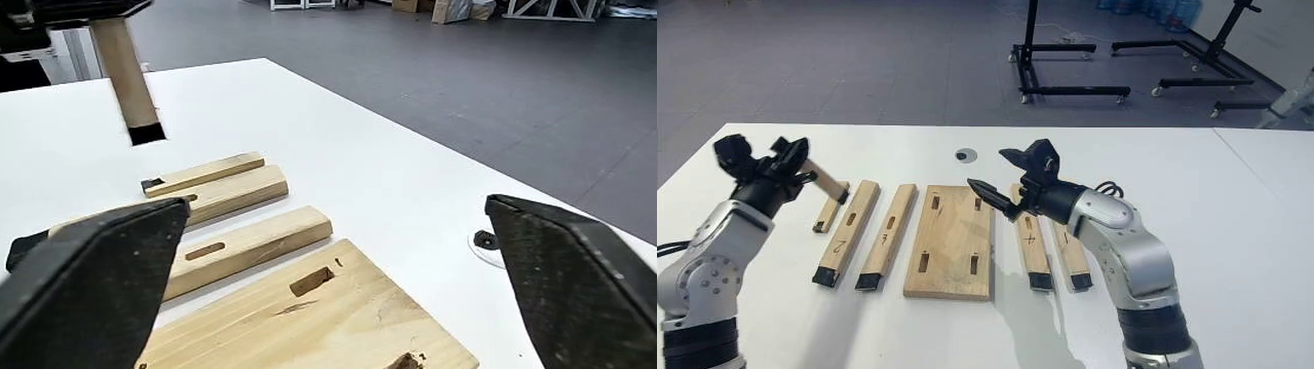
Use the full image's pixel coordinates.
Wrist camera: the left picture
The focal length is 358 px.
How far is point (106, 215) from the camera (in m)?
0.072
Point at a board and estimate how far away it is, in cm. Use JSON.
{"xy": [293, 358], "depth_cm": 22.0}
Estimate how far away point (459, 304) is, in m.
0.289
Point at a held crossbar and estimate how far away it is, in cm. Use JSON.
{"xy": [126, 80], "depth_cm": 26.9}
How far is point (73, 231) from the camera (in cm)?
6.4
